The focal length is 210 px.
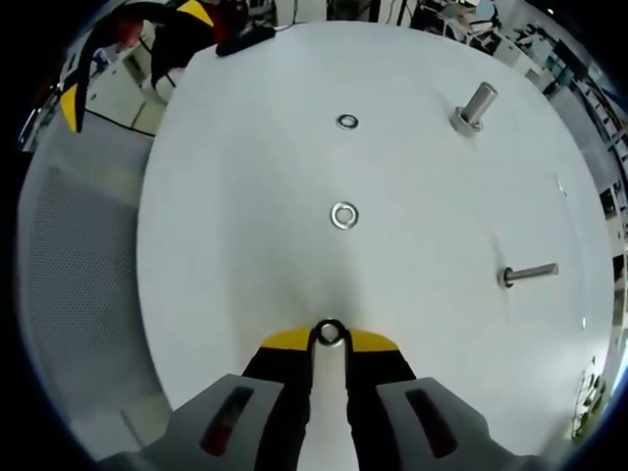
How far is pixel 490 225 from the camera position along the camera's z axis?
13.7 centimetres

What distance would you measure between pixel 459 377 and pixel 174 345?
222mm

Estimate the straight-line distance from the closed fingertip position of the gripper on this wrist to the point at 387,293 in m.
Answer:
0.047

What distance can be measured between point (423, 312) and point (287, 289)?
3.62 inches

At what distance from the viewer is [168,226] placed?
139 mm

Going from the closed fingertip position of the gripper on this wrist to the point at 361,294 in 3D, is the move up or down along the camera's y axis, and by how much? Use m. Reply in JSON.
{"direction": "up", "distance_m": 0.028}

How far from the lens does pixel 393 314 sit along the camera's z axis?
0.403 feet

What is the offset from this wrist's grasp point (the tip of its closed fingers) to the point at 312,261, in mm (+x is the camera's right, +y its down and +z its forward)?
(-10, -48, 6)

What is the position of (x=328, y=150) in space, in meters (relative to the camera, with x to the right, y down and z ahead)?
(0.005, -0.070, 0.152)

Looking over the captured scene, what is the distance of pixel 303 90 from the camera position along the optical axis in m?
0.173

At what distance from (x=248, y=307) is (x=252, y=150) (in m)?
0.121

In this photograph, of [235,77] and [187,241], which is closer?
[187,241]

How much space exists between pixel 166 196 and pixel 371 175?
0.578ft

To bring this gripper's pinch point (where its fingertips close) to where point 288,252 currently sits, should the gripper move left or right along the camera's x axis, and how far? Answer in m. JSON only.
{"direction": "left", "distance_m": 0.025}

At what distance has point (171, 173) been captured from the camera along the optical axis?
15.2 cm

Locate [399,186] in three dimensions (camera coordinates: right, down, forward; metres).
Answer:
(0.058, -0.040, 0.145)

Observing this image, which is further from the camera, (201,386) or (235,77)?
(235,77)

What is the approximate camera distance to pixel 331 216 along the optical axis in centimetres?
13.9

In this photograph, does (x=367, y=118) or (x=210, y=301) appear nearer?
(x=210, y=301)

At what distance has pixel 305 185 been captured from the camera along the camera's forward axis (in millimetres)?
145

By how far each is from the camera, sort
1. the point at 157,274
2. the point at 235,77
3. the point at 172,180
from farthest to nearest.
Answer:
the point at 235,77 > the point at 172,180 > the point at 157,274

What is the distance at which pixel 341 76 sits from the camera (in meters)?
0.181

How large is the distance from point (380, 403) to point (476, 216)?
0.160 m

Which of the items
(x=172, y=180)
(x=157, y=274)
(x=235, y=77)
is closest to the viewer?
(x=157, y=274)

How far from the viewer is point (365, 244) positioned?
13.4cm

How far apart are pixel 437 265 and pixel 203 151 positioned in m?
0.214

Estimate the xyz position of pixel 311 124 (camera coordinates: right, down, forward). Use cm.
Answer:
(-0.9, -10.0, 16.0)
